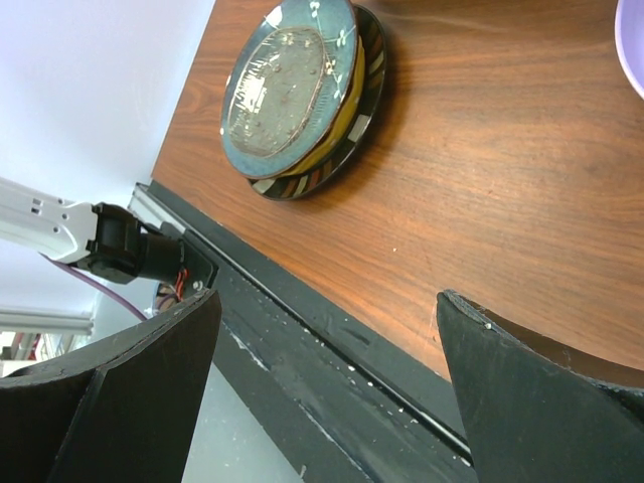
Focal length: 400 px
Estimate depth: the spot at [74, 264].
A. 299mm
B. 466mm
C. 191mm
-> B
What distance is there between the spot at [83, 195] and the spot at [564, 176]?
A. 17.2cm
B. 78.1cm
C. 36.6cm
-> B
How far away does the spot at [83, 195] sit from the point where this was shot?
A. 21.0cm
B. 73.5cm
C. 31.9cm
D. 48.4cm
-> B
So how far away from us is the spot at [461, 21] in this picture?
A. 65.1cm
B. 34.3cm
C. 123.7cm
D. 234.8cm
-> B
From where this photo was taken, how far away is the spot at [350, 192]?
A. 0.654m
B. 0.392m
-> B
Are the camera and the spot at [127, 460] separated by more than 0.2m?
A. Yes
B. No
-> B
